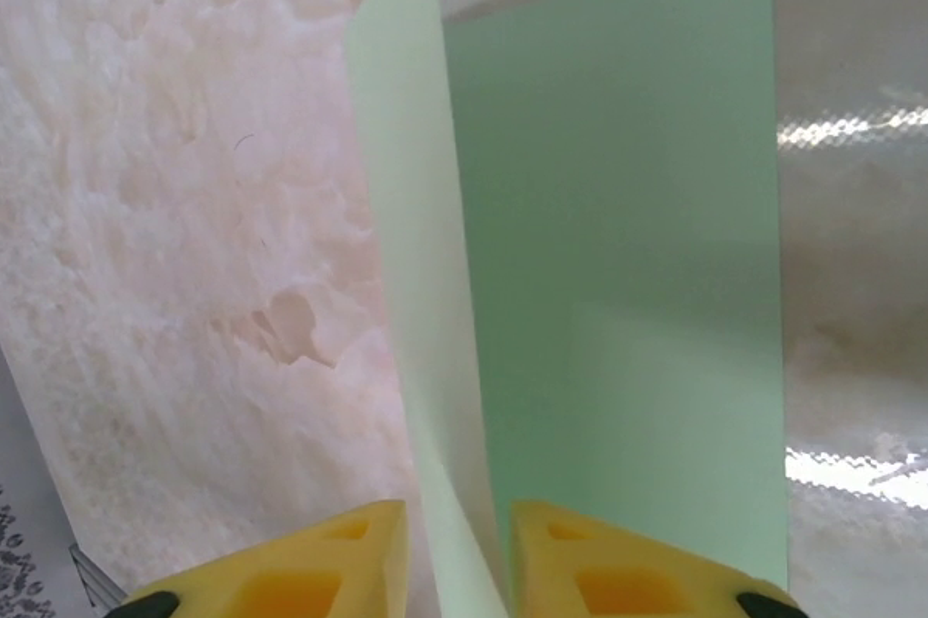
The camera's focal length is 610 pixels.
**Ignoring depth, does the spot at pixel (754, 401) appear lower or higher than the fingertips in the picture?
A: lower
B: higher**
B

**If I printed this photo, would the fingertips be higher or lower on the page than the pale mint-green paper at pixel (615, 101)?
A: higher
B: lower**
B

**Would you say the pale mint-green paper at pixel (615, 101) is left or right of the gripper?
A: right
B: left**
A

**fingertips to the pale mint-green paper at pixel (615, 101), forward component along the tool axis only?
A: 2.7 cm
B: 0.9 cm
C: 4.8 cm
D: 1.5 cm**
C

